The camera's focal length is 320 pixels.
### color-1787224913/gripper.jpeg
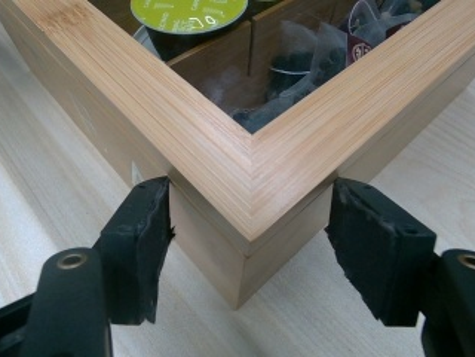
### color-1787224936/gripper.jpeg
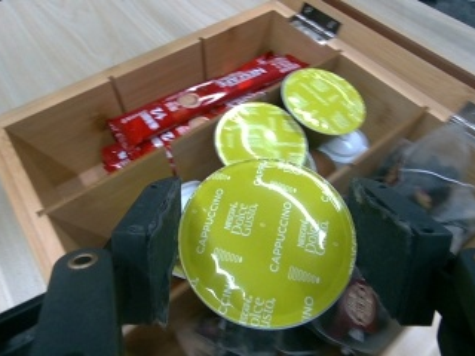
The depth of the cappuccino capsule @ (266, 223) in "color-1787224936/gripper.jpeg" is 8 cm.
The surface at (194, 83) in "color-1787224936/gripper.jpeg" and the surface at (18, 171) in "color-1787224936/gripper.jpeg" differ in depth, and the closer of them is the surface at (18, 171) in "color-1787224936/gripper.jpeg".
